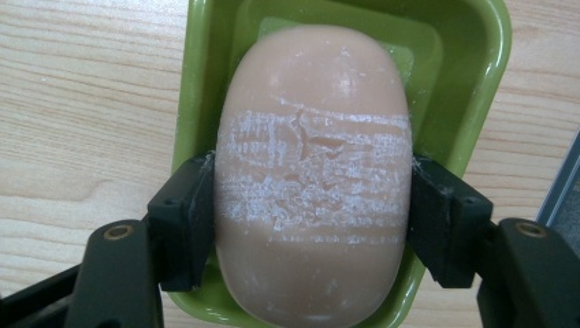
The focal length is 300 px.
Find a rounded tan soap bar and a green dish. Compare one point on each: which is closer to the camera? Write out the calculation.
Rounded tan soap bar: at (312, 153), depth ≈ 7.2 cm
Green dish: at (443, 37), depth ≈ 9.6 cm
Depths: 7.2 < 9.6
Closer: rounded tan soap bar
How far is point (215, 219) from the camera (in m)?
0.085
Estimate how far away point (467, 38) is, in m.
0.088
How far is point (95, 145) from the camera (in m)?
0.123
